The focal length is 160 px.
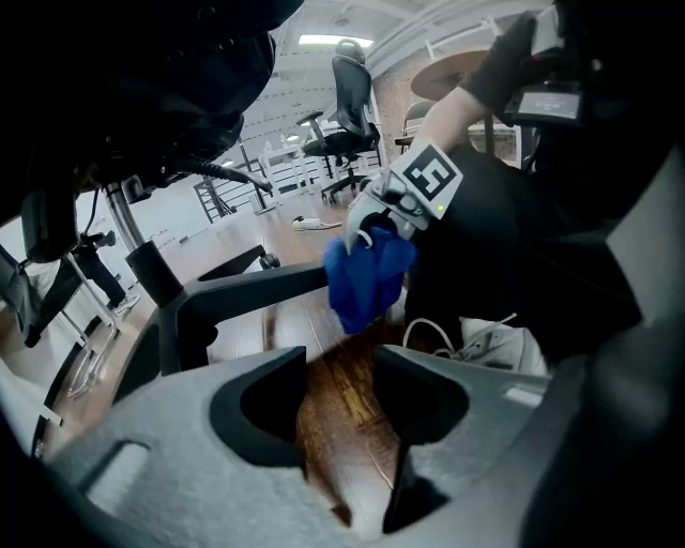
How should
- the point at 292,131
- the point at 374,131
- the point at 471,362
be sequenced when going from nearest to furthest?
the point at 471,362 → the point at 374,131 → the point at 292,131

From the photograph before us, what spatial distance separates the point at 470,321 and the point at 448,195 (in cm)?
15.6

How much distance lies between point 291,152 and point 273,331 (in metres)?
1.981

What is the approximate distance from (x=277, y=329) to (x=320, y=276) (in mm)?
165

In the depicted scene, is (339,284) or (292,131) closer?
(339,284)

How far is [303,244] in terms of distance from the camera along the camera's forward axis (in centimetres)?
62.7

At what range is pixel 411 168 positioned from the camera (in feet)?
0.527

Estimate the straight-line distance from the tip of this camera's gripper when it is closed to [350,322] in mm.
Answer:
105

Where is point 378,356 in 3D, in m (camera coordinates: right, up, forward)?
(0.020, -0.047, 0.081)

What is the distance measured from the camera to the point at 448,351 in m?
0.157

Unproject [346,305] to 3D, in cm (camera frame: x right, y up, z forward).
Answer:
(0.7, -4.7, 21.3)

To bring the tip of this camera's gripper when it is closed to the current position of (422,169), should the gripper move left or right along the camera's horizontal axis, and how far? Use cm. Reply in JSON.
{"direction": "right", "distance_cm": 8.7}

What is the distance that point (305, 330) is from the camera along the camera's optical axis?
0.932 ft

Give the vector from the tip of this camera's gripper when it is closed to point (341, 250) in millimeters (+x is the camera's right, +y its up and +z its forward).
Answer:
(-7, 81, 113)

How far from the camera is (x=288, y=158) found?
1723 mm

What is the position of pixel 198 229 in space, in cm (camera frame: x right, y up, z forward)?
(-270.7, 78.1, 243.2)

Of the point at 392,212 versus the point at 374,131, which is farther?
the point at 374,131

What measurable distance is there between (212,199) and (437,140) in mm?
3415

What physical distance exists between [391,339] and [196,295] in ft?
0.903

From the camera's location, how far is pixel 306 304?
1.116 ft

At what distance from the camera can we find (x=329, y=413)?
16.3 cm

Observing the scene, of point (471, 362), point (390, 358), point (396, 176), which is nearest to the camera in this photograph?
point (390, 358)

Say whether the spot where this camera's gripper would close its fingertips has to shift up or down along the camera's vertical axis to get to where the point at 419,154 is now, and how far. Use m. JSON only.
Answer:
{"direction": "up", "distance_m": 0.186}

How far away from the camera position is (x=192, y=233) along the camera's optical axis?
94.13 inches

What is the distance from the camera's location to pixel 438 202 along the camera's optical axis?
0.175 meters

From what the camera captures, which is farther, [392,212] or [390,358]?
[392,212]

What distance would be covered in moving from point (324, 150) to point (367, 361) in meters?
1.161
